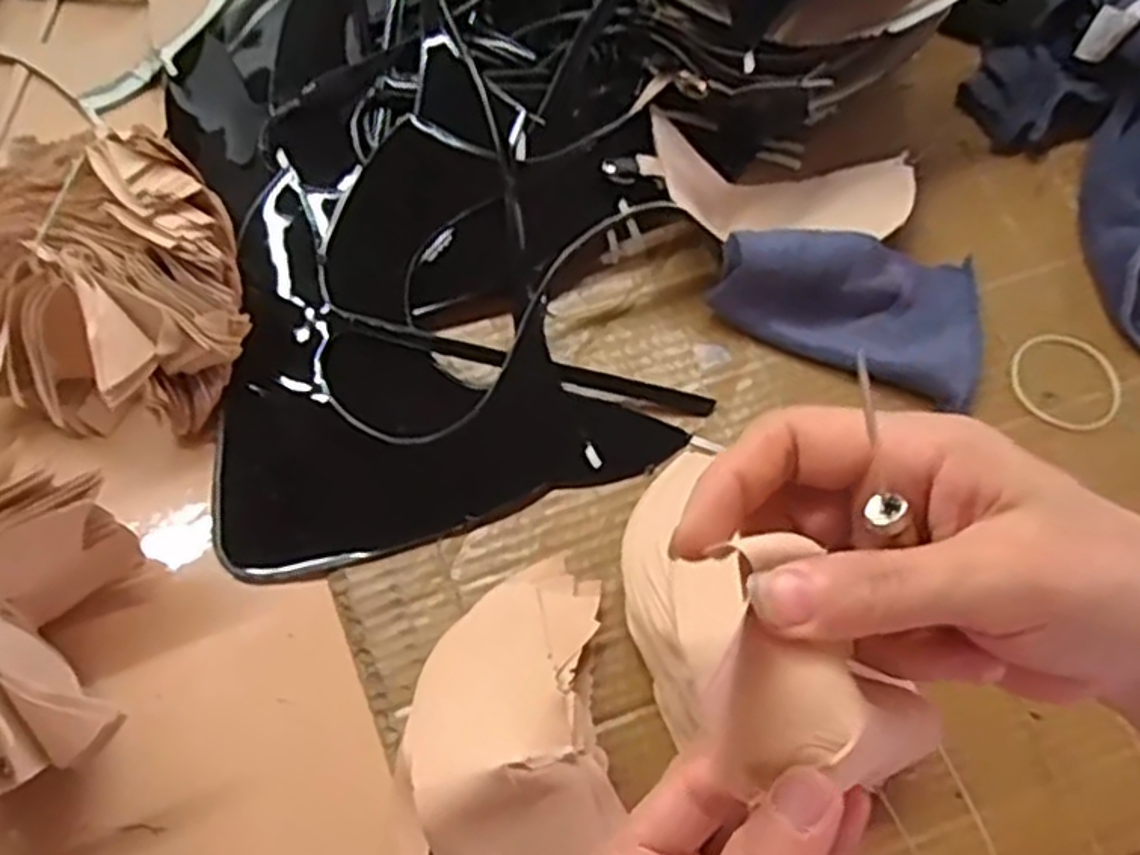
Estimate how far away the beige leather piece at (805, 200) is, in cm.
47.8
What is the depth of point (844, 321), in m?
0.449
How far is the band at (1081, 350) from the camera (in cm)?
47.0
